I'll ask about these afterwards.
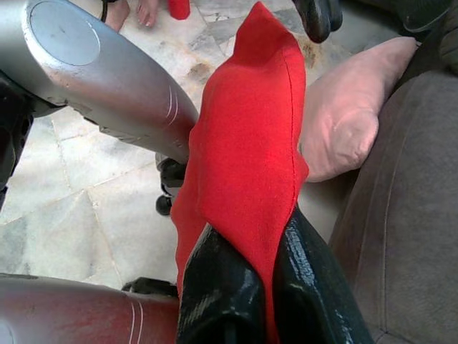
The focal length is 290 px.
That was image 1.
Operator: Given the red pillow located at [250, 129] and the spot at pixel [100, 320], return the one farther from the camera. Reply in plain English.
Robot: The spot at pixel [100, 320], by depth.
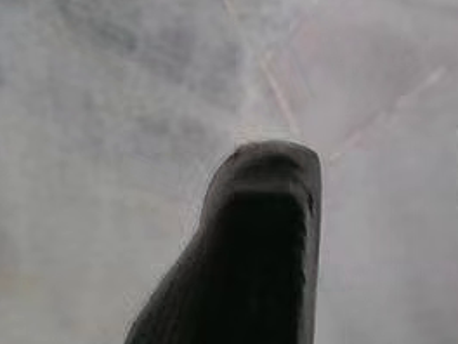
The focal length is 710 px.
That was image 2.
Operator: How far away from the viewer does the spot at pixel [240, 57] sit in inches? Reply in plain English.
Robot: Approximately 24.7 inches.
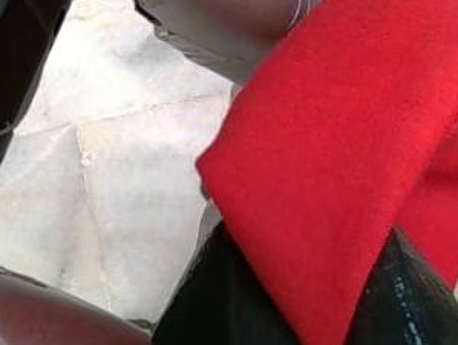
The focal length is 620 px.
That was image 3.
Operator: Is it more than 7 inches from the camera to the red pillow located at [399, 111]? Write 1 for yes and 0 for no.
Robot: 0
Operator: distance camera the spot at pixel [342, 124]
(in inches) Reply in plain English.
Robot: The spot at pixel [342, 124] sits about 2.8 inches away.
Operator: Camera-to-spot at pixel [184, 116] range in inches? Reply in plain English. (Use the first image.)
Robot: I'd estimate 14.2 inches.
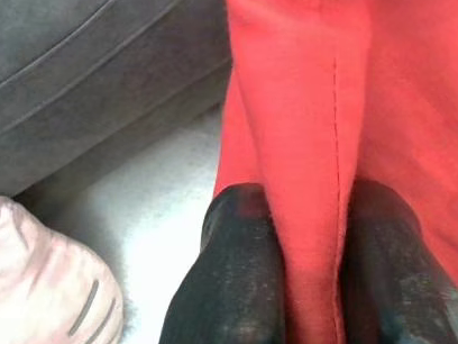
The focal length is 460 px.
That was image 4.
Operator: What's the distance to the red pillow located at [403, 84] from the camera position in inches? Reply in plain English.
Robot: Roughly 3.4 inches.
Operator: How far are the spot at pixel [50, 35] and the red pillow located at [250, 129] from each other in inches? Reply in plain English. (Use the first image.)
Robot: Around 8.6 inches, point to point.
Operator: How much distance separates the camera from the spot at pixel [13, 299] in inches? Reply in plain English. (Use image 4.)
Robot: About 18.9 inches.
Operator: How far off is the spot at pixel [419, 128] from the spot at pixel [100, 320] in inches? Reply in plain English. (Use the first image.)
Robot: Looks like 23.1 inches.
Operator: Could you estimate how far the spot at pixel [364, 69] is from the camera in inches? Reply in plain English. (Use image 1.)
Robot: Depth: 30.3 inches.
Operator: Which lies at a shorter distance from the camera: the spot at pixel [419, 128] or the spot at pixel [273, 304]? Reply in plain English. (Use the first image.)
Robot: It's the spot at pixel [273, 304].
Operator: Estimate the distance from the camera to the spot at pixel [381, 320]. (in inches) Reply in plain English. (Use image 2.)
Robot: About 24.4 inches from the camera.
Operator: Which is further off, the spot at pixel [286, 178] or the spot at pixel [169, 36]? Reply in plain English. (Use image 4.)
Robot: I'd go with the spot at pixel [169, 36].
